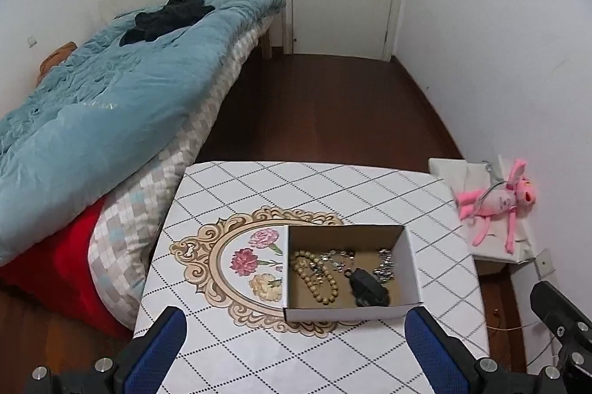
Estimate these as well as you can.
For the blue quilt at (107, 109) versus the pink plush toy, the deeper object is the pink plush toy.
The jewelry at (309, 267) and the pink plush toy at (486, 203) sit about 29 inches from each other.
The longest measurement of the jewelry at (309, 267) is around 4 inches.
